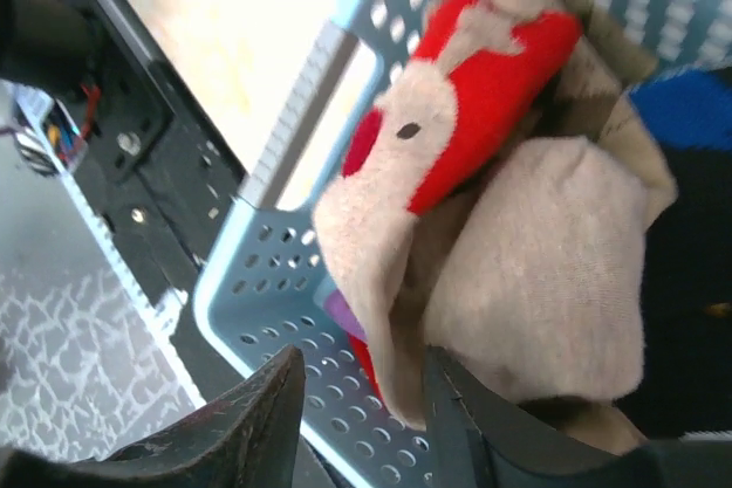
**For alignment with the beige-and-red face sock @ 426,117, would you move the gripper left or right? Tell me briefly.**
Easy: right.

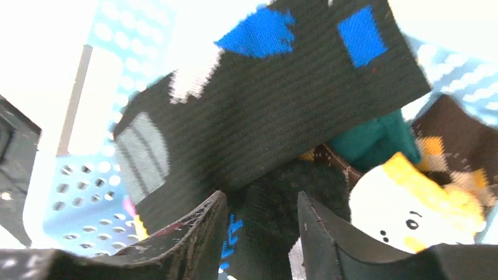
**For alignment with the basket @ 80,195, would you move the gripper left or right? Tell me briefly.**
Easy: left.

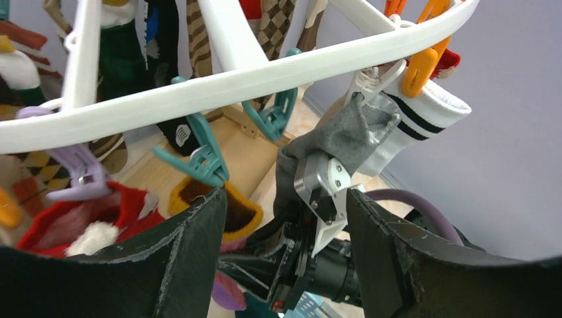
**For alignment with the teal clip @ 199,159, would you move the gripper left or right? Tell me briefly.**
Easy: left.

